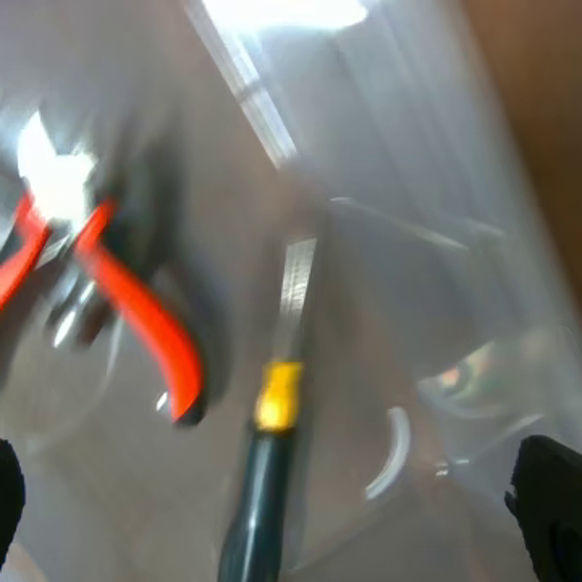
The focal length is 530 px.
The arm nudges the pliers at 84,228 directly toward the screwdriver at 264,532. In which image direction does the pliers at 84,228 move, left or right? Right
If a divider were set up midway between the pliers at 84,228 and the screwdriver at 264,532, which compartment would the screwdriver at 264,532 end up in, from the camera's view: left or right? Right
